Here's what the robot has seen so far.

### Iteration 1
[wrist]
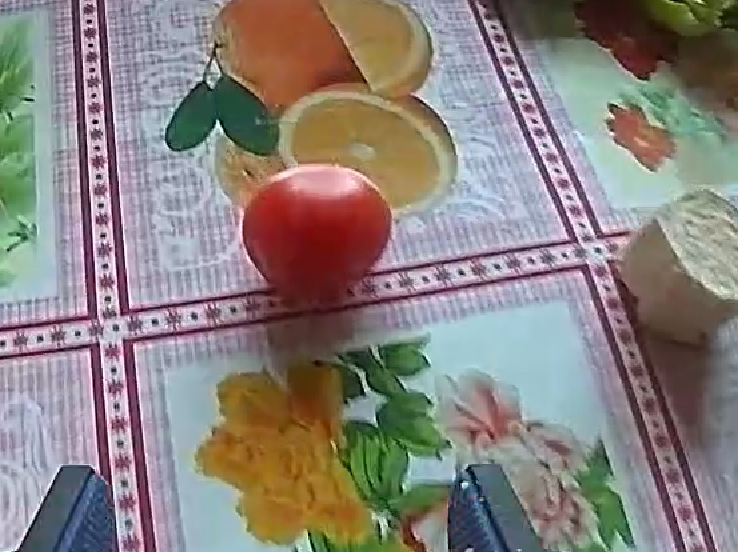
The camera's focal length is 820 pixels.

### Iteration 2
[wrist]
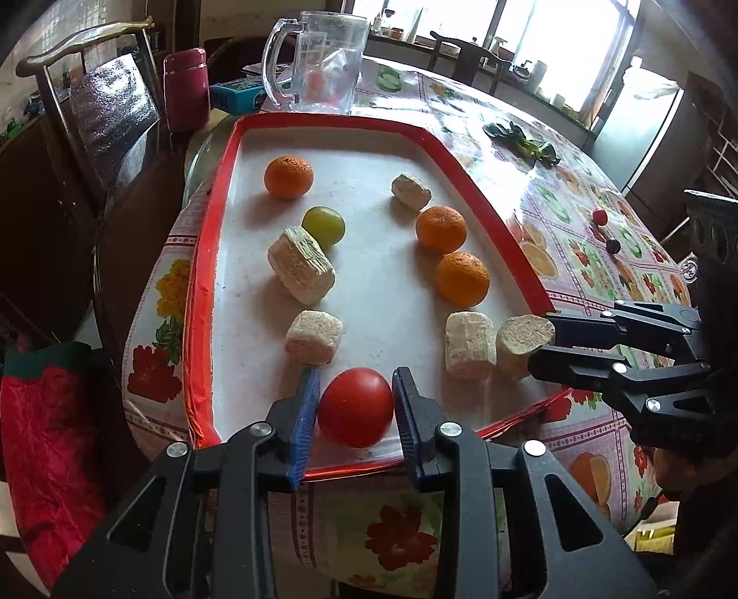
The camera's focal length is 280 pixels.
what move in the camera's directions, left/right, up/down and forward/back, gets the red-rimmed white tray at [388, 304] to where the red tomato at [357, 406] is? 0.019 m left; 0.038 m down; 0.066 m back
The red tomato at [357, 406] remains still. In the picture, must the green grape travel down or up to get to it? Down
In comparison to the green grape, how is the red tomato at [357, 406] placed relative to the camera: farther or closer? Closer
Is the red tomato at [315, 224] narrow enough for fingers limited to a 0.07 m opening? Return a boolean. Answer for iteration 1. True
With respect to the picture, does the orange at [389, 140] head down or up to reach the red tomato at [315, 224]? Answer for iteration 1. Down
